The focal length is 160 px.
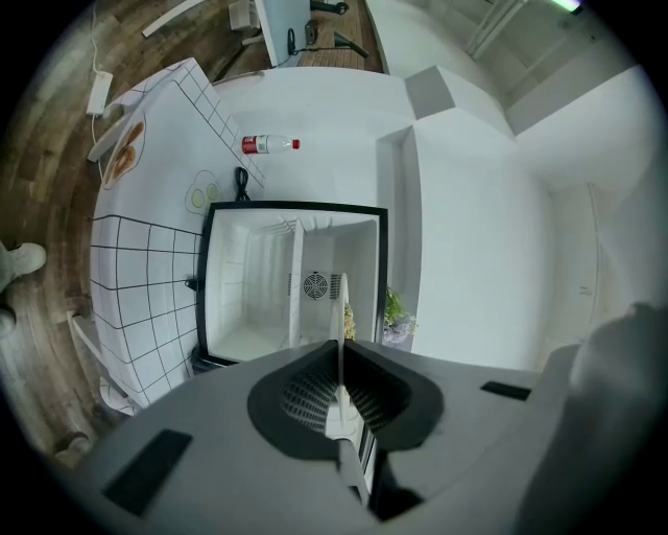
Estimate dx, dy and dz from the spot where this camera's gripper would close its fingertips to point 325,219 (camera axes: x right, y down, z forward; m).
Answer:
(-0.034, -0.167, 0.270)

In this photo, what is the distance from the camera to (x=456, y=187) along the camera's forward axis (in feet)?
1.89

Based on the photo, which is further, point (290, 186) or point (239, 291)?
point (290, 186)

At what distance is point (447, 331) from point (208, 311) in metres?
0.89

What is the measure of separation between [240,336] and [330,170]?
774 millimetres

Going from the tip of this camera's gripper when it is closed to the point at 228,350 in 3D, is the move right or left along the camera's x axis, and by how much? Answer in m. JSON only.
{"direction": "left", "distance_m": 0.286}

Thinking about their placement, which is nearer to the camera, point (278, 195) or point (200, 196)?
point (200, 196)

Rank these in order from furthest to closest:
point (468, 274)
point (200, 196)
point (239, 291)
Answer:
point (468, 274) → point (239, 291) → point (200, 196)

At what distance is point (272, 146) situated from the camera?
41.3 cm

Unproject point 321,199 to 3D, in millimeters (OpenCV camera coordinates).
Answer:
(-63, -307, 691)

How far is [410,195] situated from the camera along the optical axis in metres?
0.65

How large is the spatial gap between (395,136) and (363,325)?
2.941ft

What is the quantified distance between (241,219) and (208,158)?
203 mm

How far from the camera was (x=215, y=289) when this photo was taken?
1.137ft

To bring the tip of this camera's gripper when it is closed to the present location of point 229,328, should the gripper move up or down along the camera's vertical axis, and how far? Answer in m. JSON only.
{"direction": "down", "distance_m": 0.134}

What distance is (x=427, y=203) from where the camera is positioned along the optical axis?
0.57m

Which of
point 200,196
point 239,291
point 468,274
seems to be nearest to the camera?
point 200,196

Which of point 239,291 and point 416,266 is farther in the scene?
point 416,266

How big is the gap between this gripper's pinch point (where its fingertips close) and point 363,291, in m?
0.30

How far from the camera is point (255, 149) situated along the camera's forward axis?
0.41 meters

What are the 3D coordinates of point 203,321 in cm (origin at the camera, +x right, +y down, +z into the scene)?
(-32.6, 13.7, 30.9)

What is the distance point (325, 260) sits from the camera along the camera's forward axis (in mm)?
539

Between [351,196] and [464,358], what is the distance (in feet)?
3.32

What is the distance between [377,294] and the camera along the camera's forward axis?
1.121 ft

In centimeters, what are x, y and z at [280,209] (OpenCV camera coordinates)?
(-12.8, -13.0, 34.1)

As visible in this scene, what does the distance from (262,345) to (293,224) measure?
1.150 feet

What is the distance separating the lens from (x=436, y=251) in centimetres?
58.0
